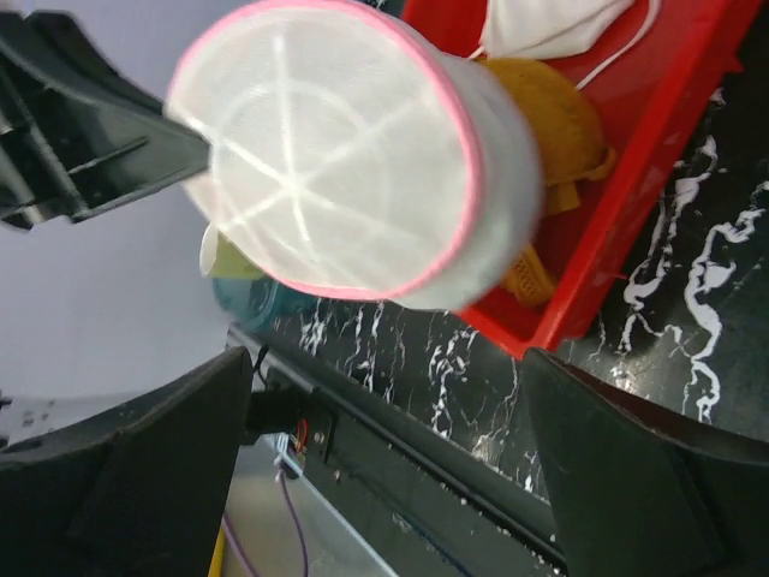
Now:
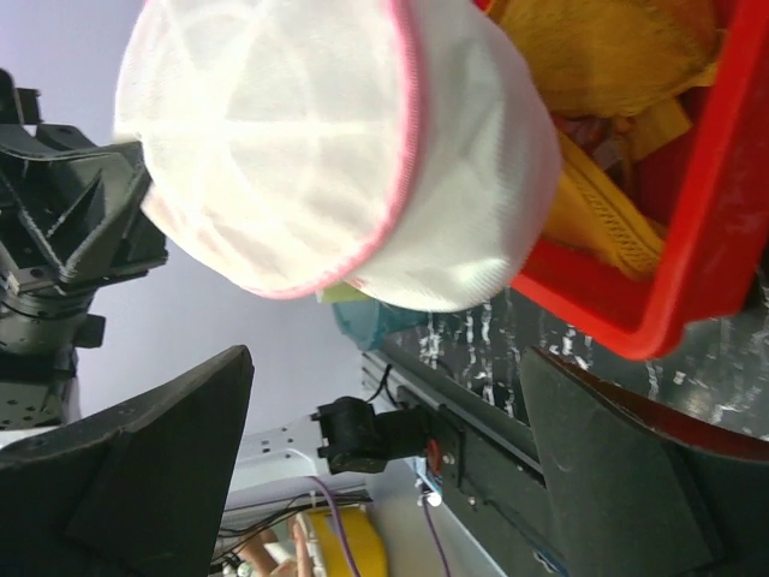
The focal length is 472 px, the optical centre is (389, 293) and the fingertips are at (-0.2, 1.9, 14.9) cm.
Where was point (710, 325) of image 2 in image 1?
[562, 344]
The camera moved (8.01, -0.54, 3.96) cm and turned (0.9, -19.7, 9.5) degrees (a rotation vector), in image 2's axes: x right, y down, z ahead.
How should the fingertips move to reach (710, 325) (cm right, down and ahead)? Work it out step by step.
Match in image 1: (562, 344)
Lens distortion: small
Without the rotation = (562, 344) rotated by (-0.9, 19.7, -9.5) degrees = (791, 312)
Parallax in x = 791 - 710 = 81 px
Pixels from centre = 791 - 389 = 402 px
Depth = (focal length × move right - pixels from centre × move ahead) / parallax = (472 × 8.01 - 402 × 3.96) / 81 = (3780.72 - 1591.92) / 81 = 2188.8 / 81 = 27.0 cm
Right of the camera ≈ 18.6 cm
Down from the camera ≈ 1.8 cm
Offset = (right, down, depth) - fingertips = (18.6, 1.8, 27.0) - (-0.2, 1.9, 14.9) = (18.8, -0.1, 12.1) cm
Between the fingers? no
